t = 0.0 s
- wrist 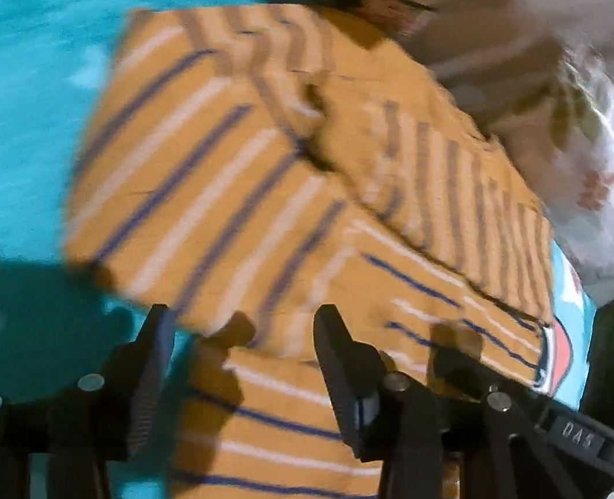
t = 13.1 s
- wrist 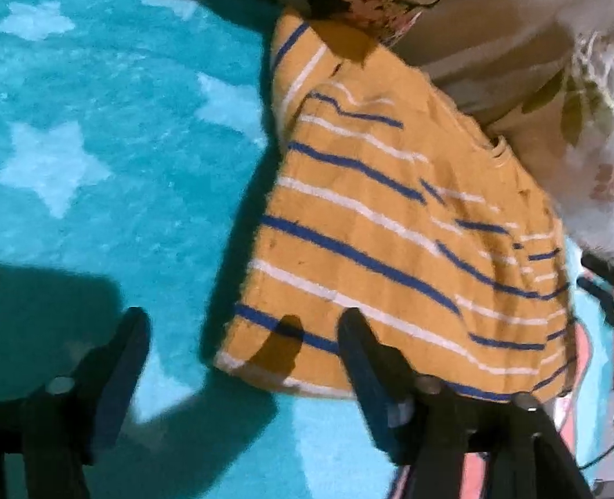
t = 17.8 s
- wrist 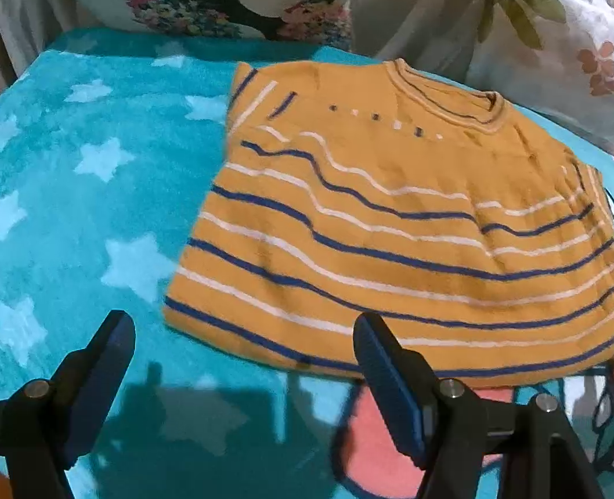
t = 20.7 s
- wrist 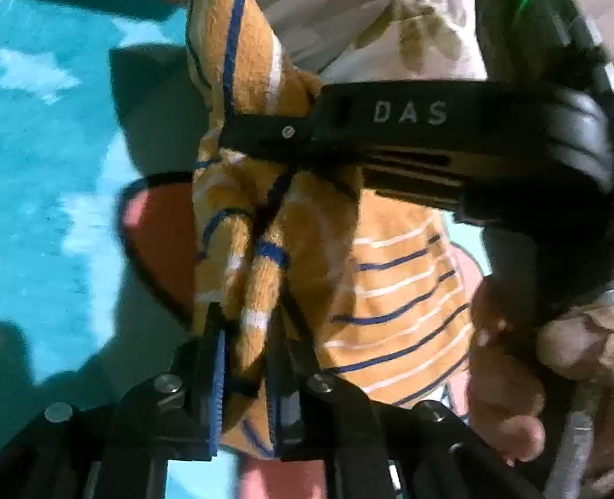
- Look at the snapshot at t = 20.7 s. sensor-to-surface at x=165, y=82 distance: 23 centimeters
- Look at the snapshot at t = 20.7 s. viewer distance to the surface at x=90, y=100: 18 centimeters
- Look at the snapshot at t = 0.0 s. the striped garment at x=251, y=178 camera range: 19 centimeters
